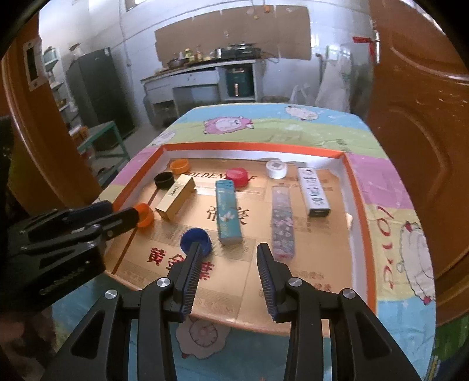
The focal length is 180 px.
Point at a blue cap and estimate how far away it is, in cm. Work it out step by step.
Location: (196, 234)
Opposite edges: (180, 239), (211, 243)
Size in the image = √((211 - 180)² + (243 - 239)²) = 31 px
Actual size ≈ 3.2 cm
Depth = focal length · actual size / size in the image = 180 · 3.2 / 31 = 18.6 cm
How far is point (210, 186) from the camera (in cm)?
24.2
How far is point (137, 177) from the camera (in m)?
0.248
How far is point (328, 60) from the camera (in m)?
1.004
